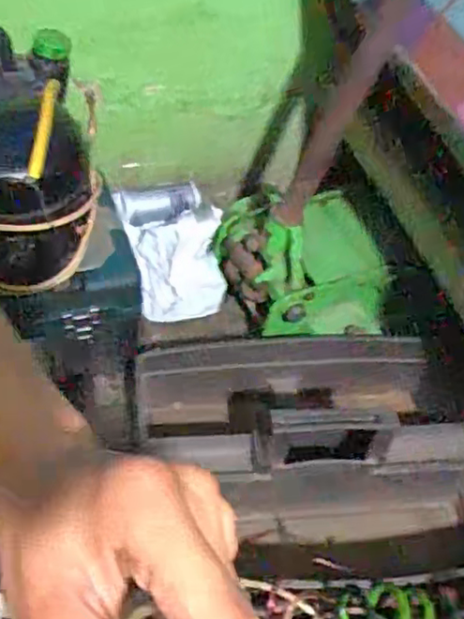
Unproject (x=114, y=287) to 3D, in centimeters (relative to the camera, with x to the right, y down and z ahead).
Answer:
(-14.1, -2.7, 74.6)

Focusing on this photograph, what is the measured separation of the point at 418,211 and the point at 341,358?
0.213 meters

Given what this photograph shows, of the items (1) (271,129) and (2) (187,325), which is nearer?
(2) (187,325)

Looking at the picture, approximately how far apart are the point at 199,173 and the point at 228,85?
15.5 cm

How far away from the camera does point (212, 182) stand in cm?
107.5

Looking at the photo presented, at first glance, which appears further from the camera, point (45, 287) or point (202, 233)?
point (202, 233)

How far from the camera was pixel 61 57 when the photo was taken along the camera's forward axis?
0.776m

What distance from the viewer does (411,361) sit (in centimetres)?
84.9

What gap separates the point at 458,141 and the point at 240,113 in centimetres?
33.8

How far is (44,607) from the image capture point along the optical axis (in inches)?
7.08

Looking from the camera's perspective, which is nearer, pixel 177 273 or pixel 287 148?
pixel 177 273

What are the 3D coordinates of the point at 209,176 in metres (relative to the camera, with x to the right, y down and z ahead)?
(-0.041, -0.223, 1.066)

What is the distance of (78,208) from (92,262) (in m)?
0.102

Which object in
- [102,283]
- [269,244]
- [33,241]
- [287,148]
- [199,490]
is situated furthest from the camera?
[287,148]

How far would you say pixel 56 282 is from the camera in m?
0.676

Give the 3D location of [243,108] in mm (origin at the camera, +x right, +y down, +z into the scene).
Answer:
(14, -309, 987)

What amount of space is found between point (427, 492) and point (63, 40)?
2.389 feet

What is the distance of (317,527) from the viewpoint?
81.1cm

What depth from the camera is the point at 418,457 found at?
0.762 m

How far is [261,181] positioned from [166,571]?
957 millimetres

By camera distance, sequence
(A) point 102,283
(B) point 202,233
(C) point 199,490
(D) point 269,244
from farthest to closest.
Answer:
(B) point 202,233 → (D) point 269,244 → (A) point 102,283 → (C) point 199,490

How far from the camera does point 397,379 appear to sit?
0.851 metres

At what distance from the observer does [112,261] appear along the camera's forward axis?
0.751 meters
